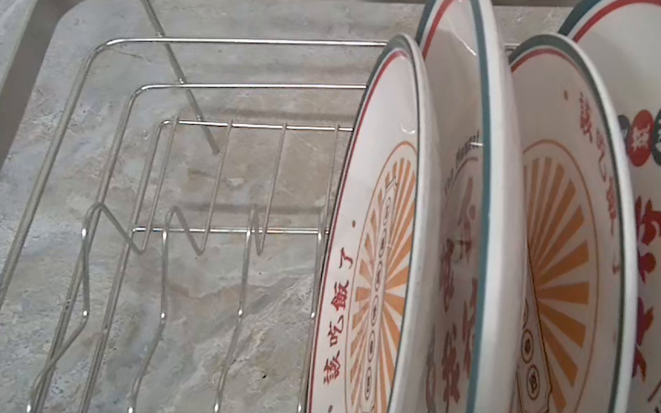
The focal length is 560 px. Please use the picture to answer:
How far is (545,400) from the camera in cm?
17.1

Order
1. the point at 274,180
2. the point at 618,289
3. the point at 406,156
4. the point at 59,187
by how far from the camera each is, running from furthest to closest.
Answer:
the point at 59,187, the point at 274,180, the point at 406,156, the point at 618,289

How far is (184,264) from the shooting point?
347 mm

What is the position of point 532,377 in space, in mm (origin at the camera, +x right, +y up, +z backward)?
(68, -55, -182)

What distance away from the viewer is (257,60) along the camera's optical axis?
0.399 metres

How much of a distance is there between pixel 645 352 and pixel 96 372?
0.273 metres

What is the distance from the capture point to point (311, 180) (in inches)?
13.93

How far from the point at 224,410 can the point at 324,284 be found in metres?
0.077

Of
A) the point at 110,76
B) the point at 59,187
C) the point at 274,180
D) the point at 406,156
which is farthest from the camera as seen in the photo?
the point at 110,76

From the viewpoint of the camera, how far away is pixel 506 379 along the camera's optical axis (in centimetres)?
10.2

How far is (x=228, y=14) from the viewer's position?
41.9 cm

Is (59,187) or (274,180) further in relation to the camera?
(59,187)

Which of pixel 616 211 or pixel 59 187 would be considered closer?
pixel 616 211

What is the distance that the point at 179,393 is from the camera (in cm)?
31.8

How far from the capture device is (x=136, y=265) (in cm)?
35.3

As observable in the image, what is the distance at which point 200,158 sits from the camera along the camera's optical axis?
37.5 centimetres

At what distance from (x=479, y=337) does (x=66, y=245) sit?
1.029 feet

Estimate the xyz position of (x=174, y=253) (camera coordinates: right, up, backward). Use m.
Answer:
(-0.082, -0.024, -0.352)

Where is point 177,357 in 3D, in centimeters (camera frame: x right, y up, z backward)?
(-7.4, -7.3, -32.6)

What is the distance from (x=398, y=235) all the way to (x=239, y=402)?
0.148m

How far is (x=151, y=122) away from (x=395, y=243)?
0.766 feet

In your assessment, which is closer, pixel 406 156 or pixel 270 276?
pixel 406 156

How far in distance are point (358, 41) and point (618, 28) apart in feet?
0.745
